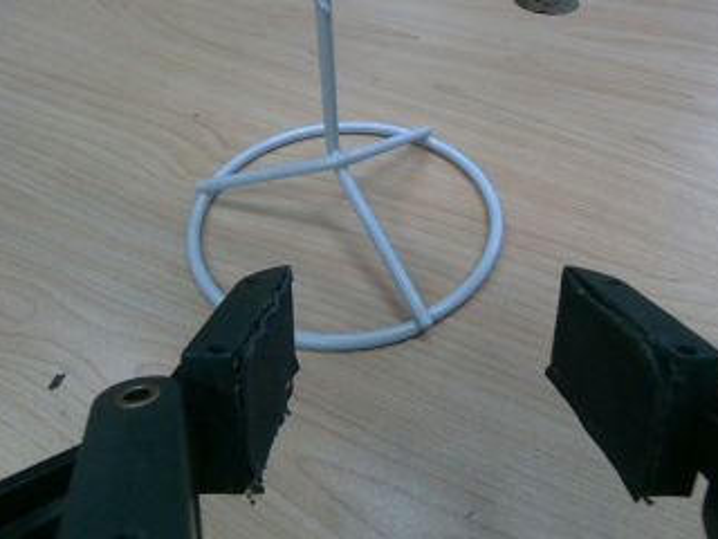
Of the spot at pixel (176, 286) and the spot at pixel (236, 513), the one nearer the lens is the spot at pixel (236, 513).
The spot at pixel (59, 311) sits 0.19 metres from the camera.
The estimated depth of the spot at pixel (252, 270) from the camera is 0.20 metres.
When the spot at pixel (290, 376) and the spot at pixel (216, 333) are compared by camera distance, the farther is the spot at pixel (290, 376).
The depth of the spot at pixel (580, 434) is 0.15 metres.
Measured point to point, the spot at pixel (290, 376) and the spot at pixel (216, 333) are 0.03 metres apart.
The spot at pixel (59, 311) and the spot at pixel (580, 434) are 0.19 metres apart.
